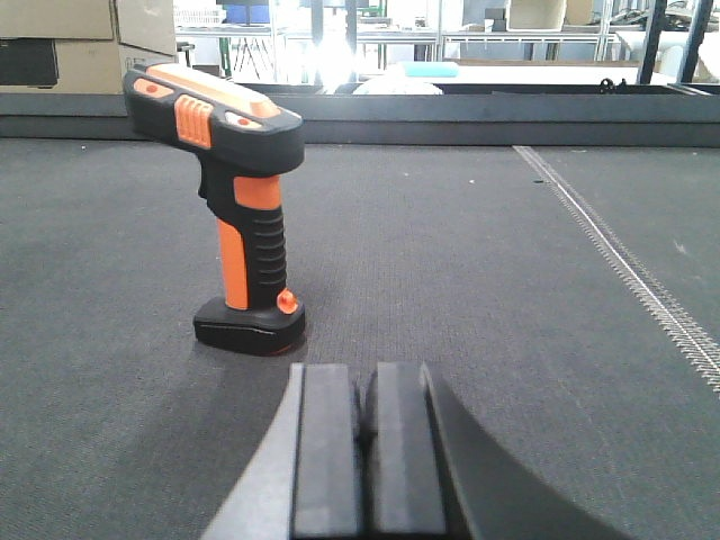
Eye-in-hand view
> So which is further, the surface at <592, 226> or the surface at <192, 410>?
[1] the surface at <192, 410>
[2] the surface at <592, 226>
2
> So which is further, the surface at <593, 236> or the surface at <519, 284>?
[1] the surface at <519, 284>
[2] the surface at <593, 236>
2
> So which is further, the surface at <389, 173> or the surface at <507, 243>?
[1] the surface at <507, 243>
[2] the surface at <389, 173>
2
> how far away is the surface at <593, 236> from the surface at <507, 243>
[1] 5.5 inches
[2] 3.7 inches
2
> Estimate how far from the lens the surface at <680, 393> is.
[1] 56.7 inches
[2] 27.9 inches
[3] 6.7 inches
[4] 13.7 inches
4
